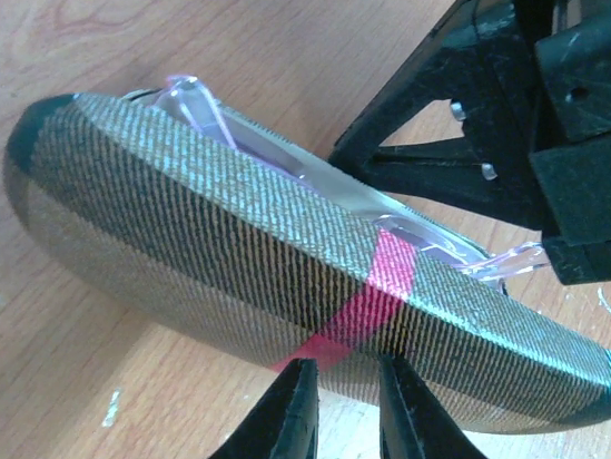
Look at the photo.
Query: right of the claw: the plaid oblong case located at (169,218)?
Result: No
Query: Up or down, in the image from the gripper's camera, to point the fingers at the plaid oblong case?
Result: Up
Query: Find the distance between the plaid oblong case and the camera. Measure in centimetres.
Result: Approx. 7.5 centimeters
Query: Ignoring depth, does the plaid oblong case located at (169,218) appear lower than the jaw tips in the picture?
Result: No
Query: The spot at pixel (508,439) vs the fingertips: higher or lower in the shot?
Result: Lower
